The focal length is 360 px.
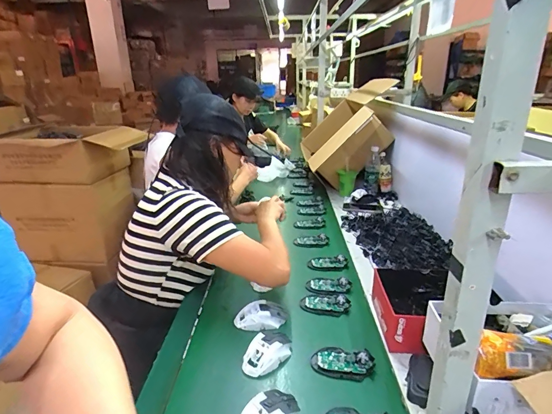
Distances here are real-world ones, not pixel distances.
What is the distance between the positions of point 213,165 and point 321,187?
0.827m

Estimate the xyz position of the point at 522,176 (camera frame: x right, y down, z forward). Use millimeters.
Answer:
(247, -30, 359)

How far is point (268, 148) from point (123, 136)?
927mm

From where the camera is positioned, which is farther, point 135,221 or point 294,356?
point 135,221

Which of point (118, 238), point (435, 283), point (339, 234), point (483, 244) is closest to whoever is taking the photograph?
point (483, 244)

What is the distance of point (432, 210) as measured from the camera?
1246mm

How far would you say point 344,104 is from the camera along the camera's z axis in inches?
75.34

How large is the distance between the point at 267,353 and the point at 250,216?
20.39 inches

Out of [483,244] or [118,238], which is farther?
[118,238]

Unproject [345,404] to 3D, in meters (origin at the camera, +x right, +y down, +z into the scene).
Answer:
(0.116, 0.331, 0.600)

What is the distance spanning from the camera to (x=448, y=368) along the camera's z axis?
47.4 cm

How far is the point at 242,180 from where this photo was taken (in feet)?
4.778

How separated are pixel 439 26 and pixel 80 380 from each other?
1898 mm

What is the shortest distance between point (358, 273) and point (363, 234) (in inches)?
9.18

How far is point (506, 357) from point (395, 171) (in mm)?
1116

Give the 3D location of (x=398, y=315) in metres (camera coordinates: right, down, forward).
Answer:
(0.234, 0.208, 0.686)

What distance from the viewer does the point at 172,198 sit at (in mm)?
842

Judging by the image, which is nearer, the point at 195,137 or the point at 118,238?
the point at 195,137

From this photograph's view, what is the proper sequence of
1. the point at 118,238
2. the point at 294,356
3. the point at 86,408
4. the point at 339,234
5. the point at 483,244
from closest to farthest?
the point at 86,408 → the point at 483,244 → the point at 294,356 → the point at 339,234 → the point at 118,238

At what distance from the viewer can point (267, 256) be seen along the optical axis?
0.814 m

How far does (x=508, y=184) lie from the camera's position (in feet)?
1.226

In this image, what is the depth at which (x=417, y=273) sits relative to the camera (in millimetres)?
836

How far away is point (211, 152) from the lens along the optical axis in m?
0.923
